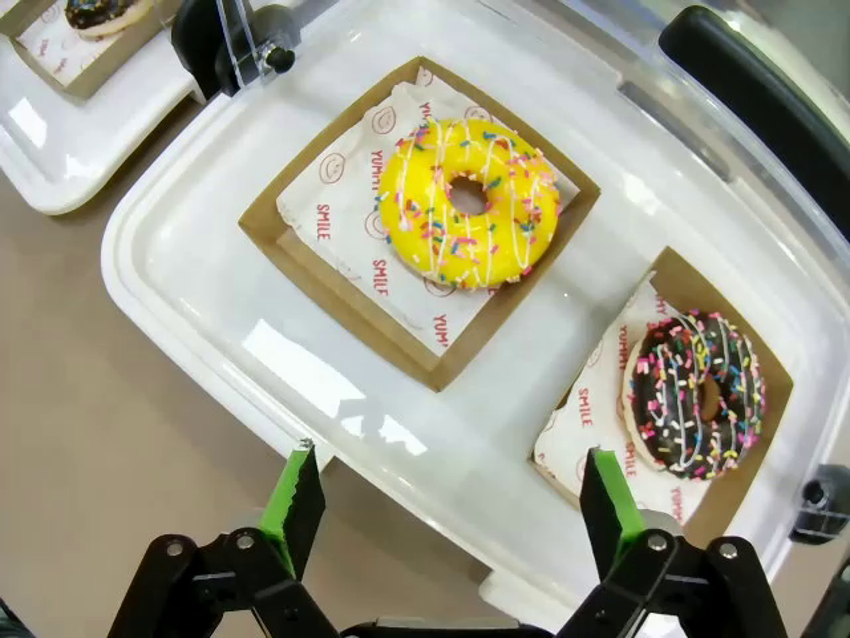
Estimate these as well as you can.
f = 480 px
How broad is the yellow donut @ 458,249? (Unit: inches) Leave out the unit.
3.6
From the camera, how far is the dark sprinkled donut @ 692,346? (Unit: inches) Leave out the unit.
8.9
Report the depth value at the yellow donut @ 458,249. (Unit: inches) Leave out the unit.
8.9
